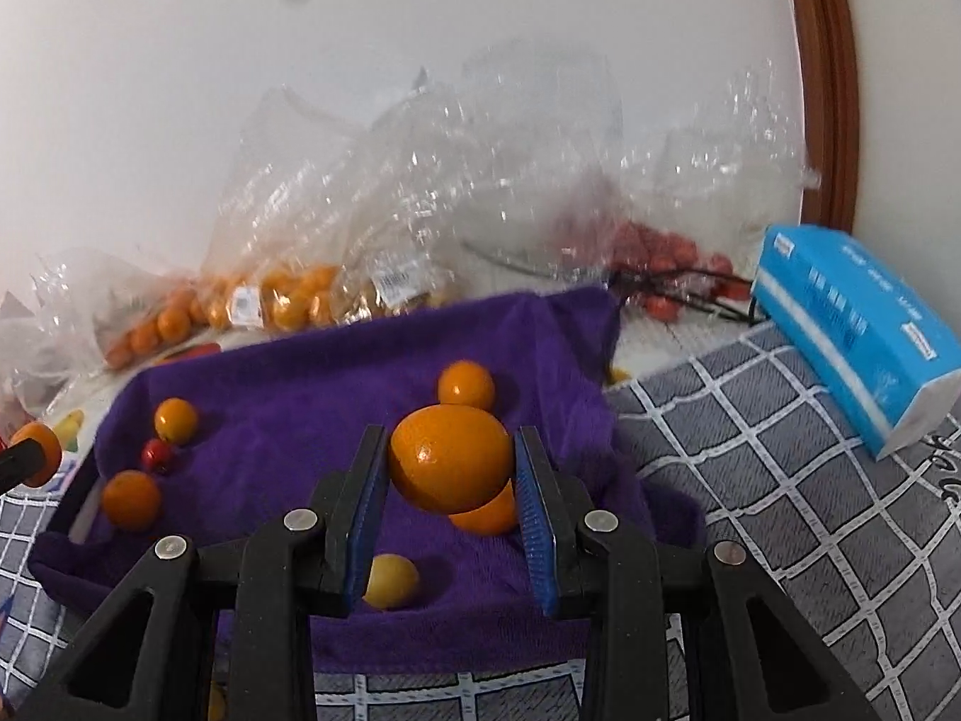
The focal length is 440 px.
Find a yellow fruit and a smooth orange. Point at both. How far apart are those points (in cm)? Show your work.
Yellow fruit: at (391, 582), depth ≈ 14.8 cm
Smooth orange: at (450, 465), depth ≈ 10.0 cm
Offset across the image ≈ 7.0 cm
Depth offset = 14.8 − 10.0 = 4.8 cm
Distance = √(offset across the image² + depth offset²) = √(7.0² + 4.8²) = 8.5 cm
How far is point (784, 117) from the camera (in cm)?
26.9
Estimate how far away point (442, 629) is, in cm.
12.0
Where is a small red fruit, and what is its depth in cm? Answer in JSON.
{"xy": [156, 452], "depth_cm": 23.6}
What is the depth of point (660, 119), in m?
0.376
